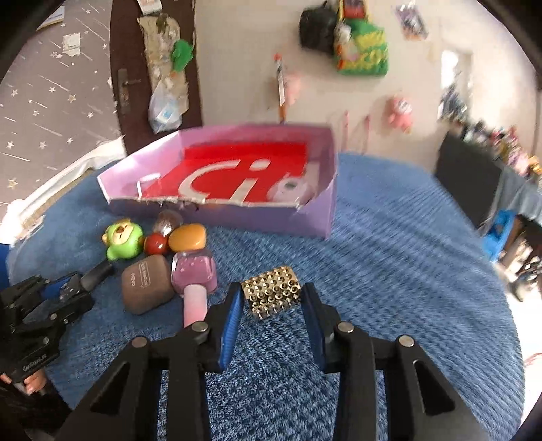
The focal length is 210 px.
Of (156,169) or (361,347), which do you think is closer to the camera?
(361,347)

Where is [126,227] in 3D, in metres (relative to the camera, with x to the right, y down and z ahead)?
(-0.146, -0.008, 0.172)

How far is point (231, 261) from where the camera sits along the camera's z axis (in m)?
0.17

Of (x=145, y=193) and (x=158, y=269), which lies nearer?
(x=158, y=269)

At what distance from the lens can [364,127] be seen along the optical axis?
1124 millimetres

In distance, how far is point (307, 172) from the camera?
1.010 feet

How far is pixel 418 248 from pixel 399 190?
13.2cm

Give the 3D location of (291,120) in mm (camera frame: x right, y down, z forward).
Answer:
(132, -762, 1234)

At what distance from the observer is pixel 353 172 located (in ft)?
1.03

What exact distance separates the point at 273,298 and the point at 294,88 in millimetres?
1314

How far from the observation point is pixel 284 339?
0.393ft

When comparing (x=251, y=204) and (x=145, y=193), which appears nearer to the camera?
(x=251, y=204)

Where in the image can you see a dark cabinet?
(467, 183)

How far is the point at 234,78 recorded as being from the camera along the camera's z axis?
111.6 centimetres

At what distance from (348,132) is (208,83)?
1.06 m

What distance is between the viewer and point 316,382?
9.6 centimetres

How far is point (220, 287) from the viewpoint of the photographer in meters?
0.15

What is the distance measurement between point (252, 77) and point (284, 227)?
4.545 feet

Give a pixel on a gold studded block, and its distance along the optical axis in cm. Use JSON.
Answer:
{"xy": [272, 291], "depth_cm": 10.8}
